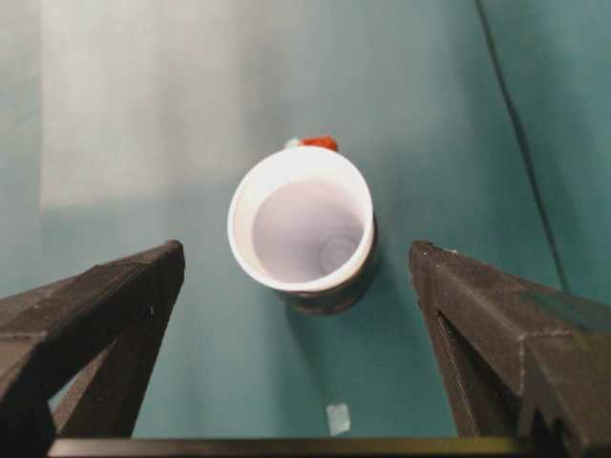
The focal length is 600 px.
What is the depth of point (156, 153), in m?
0.43
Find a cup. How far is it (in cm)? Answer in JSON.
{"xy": [301, 230], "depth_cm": 36.8}
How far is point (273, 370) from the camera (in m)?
0.37
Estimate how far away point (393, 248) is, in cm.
39.2
